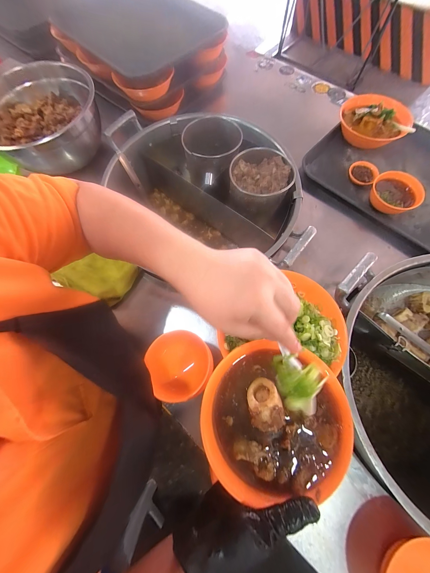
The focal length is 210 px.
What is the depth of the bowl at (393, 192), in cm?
50.0
